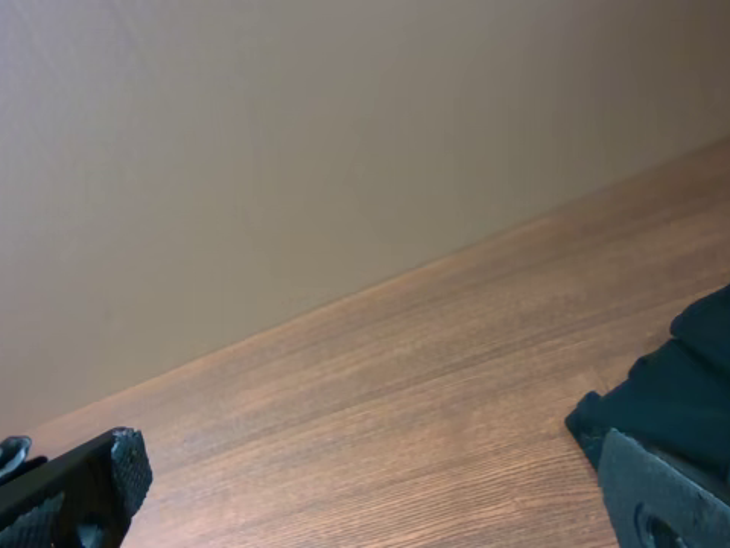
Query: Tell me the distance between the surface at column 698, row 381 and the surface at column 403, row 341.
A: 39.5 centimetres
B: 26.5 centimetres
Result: B: 26.5 centimetres
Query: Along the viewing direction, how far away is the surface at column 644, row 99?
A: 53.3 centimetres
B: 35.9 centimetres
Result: A: 53.3 centimetres
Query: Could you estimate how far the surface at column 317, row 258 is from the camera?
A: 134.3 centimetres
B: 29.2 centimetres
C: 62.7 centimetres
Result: C: 62.7 centimetres
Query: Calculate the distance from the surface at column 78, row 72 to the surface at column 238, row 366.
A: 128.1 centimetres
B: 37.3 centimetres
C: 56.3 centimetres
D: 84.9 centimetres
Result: B: 37.3 centimetres
